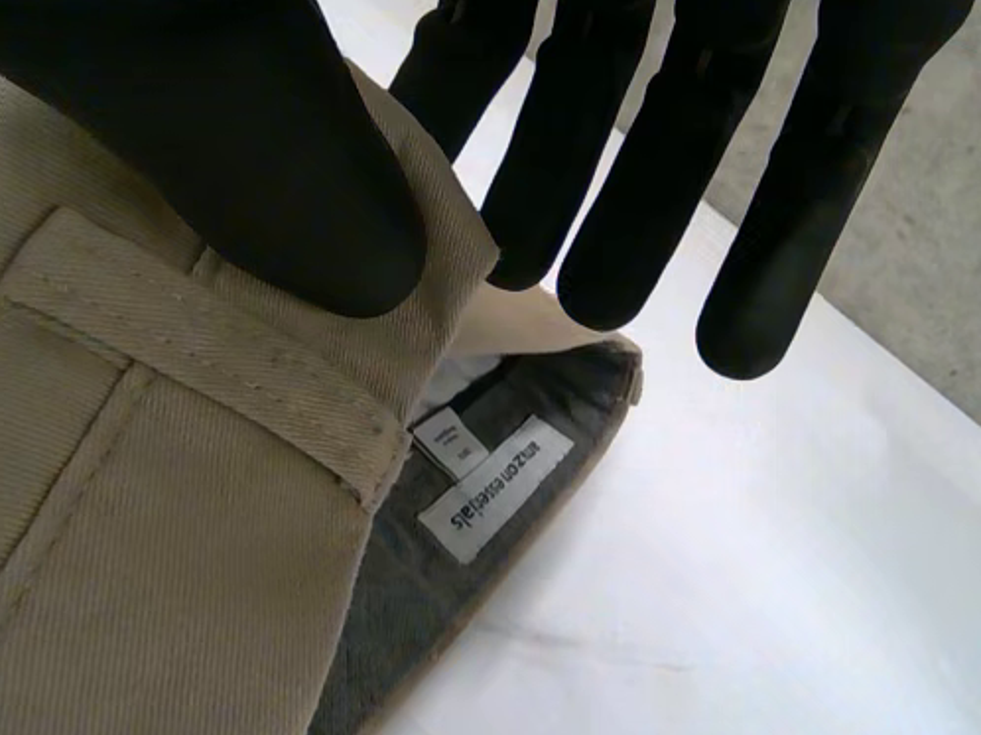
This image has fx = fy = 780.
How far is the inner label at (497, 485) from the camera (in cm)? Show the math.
True span: about 1.7 cm
Opposite edges: (478, 466), (520, 507)
Span in the image = sqrt((520 - 478)^2 + (507 - 466)^2) = 59 px
Distance = focal length * true span / span in the image = 780 * 1.7 / 59 = 22.5 cm
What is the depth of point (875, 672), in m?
0.26
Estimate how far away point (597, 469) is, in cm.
26.9
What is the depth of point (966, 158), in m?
0.55
